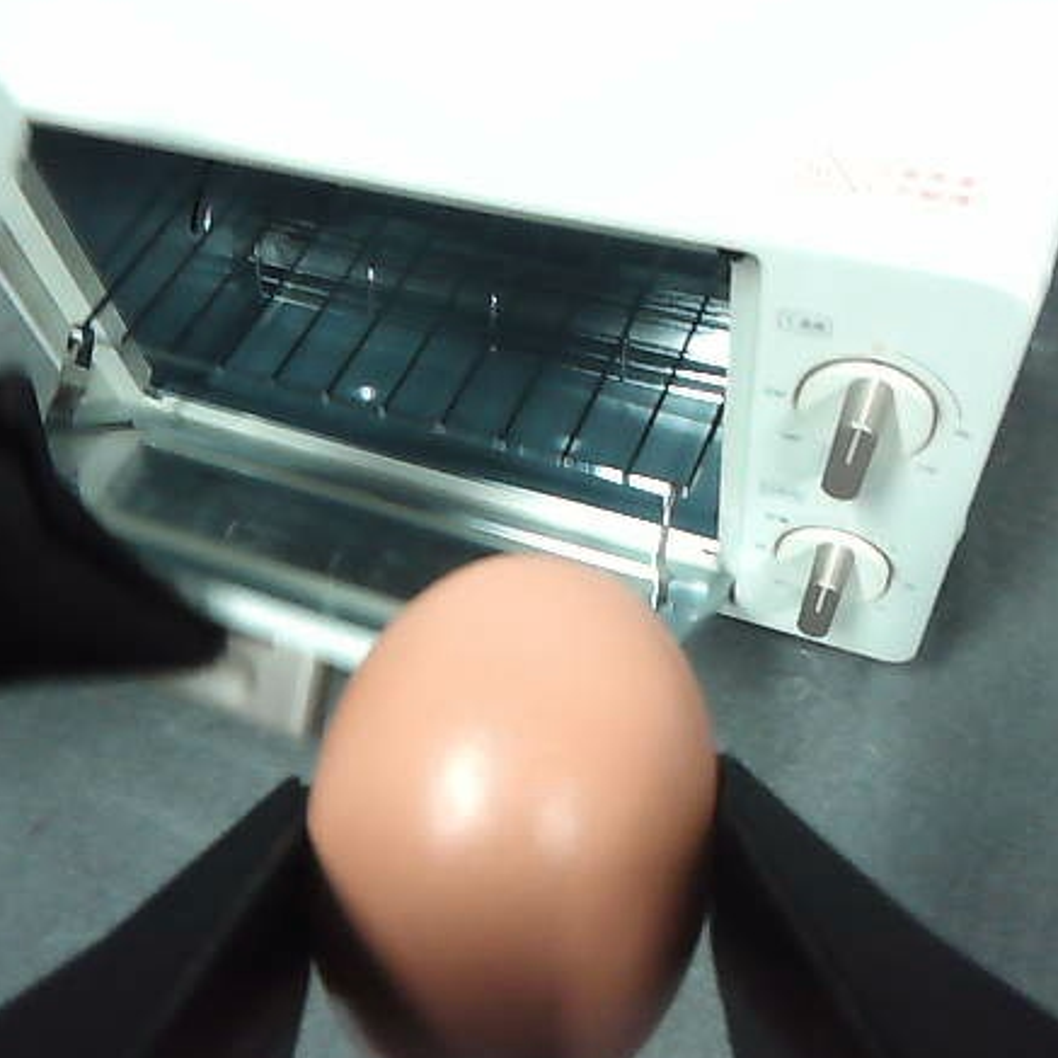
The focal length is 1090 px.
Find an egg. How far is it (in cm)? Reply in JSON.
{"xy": [514, 785], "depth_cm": 9.8}
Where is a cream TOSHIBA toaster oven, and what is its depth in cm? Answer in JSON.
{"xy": [831, 151], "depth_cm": 27.4}
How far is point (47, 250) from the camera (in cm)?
41.3
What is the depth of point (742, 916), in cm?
9.7
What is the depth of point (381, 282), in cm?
52.6
